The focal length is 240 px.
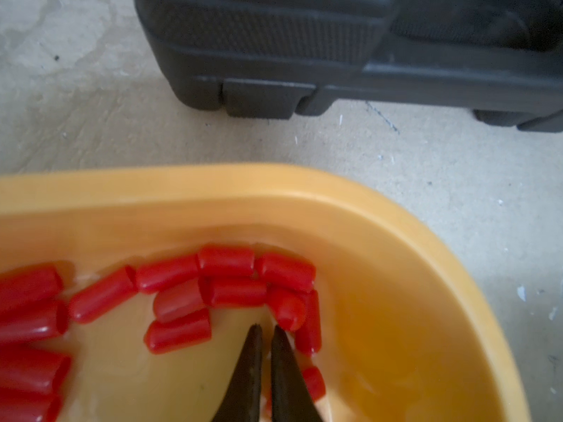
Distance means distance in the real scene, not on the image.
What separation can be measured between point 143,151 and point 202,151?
25 millimetres

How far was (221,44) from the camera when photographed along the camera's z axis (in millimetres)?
65

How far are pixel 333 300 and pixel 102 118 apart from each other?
121mm

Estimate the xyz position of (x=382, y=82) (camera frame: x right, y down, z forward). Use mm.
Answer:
(36, -43, 86)

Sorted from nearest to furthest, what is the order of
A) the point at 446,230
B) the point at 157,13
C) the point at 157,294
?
the point at 157,13 < the point at 157,294 < the point at 446,230

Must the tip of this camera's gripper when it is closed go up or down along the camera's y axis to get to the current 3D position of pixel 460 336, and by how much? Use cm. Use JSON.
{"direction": "up", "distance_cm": 2.5}

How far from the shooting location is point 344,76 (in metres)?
0.081

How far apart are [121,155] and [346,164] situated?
0.104m

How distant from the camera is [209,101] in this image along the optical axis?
9.2 centimetres

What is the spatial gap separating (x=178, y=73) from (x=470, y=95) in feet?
0.371

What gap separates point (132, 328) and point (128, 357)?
0.033ft

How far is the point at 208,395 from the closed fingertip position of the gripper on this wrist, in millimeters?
30

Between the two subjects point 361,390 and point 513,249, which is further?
point 513,249

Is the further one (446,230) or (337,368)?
(446,230)

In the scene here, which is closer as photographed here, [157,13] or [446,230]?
[157,13]

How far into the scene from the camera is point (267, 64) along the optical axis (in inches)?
2.86

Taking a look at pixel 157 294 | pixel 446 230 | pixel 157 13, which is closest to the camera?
pixel 157 13

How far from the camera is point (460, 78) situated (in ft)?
0.300

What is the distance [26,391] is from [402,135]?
0.184 meters

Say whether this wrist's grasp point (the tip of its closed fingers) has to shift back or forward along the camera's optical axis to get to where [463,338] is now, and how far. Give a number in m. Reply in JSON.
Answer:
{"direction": "back", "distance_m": 0.046}

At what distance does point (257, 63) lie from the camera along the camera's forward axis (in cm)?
7.2

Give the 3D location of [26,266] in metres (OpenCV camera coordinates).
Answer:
(-0.086, 0.018, 0.075)

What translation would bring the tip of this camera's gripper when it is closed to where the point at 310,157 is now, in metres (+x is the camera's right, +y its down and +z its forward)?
(0.019, -0.074, 0.021)

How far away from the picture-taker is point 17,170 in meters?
0.089

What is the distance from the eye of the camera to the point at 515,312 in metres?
0.133

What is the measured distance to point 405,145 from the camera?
130 millimetres

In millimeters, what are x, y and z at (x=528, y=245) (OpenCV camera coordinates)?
(138, 18, 140)
